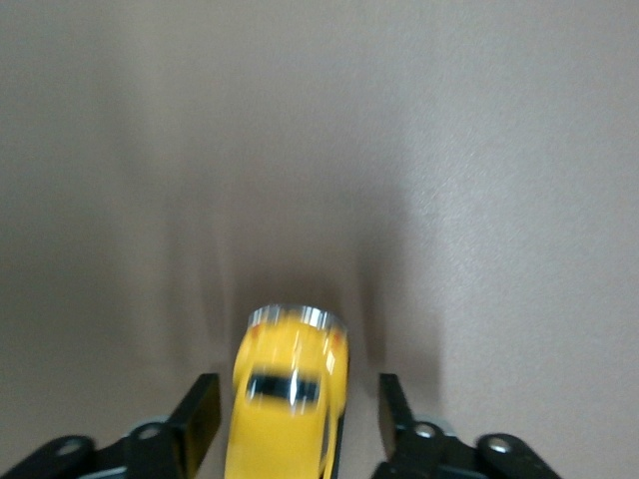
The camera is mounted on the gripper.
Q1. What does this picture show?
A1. A yellow toy car sits between two black gripper fingers against a plain grey surface.

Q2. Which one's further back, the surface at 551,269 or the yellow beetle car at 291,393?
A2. surface at 551,269

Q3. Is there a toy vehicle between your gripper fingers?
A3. Yes, there is.

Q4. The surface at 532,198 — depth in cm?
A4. 15.2

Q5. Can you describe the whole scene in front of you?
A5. A yellow toy car with a dark window and a silver bumper is at the bottom of the view, between my two black gripper fingers. The surface around it is plain, smooth and greyish, with soft shadows and faint reflections. Nothing else is on the visible part of the surface.

